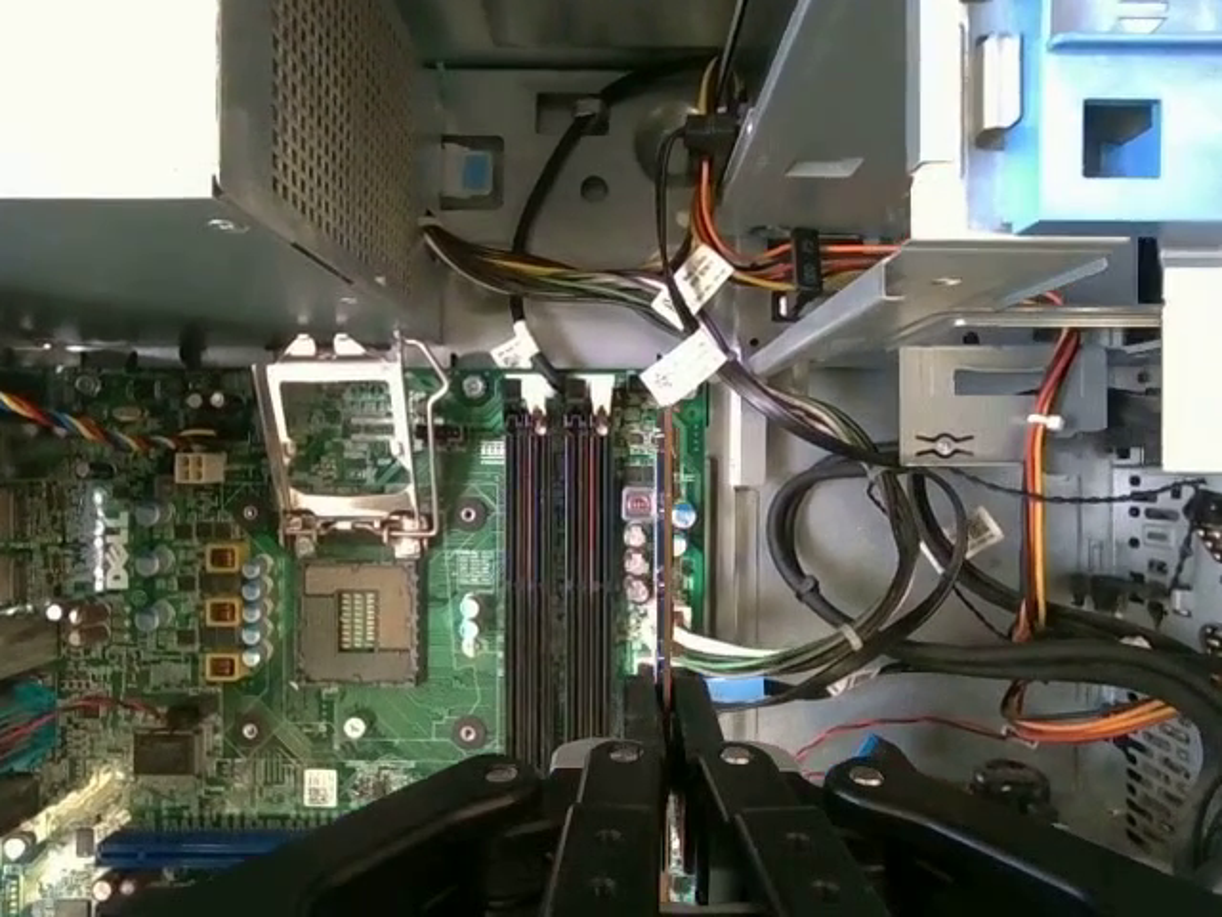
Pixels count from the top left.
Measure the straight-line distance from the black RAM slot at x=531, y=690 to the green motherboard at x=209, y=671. Around 10.8 centimetres
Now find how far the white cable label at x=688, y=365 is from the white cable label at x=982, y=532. Around 11.8 centimetres
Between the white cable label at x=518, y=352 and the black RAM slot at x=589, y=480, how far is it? Around 5.1 centimetres
